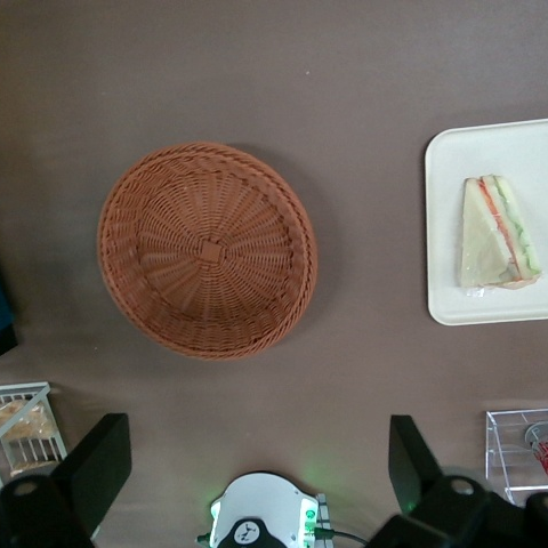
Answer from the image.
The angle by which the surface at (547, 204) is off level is 0°.
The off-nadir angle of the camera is 20°.
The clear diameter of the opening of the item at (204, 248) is 274 millimetres.
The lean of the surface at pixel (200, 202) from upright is 89°.
